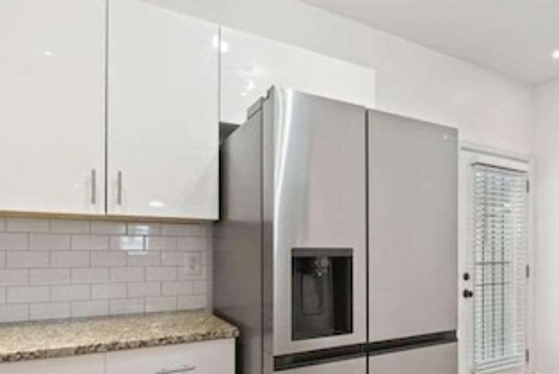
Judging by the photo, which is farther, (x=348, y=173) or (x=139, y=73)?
(x=139, y=73)

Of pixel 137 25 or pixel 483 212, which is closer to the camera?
pixel 137 25

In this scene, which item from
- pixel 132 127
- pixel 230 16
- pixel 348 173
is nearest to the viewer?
pixel 348 173

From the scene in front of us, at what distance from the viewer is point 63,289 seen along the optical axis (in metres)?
2.14

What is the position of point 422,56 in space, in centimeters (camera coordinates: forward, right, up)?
(341, 112, 96)

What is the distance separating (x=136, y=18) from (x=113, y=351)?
54.5 inches

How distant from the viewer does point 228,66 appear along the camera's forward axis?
2257 mm

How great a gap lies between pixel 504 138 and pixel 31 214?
11.6 feet

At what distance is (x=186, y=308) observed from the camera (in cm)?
235

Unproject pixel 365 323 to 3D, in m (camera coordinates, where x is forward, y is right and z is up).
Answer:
(1.67, 0.36, -0.56)

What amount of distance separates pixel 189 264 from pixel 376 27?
2080mm

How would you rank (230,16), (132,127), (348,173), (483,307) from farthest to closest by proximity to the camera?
1. (483,307)
2. (230,16)
3. (132,127)
4. (348,173)

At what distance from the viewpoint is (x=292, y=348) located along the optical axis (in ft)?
5.05

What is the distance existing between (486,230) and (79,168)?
308 centimetres

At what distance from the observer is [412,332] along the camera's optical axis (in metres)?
1.77

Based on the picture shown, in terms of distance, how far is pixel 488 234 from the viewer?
355cm

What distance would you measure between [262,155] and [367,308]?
73 cm

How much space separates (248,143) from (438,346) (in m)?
1.23

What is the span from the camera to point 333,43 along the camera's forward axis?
10.0ft

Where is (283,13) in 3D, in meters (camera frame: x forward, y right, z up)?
(2.90, 0.07, 1.02)

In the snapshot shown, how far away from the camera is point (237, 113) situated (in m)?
2.24

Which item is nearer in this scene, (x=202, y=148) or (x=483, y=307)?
(x=202, y=148)

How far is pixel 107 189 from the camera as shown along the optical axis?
198 cm
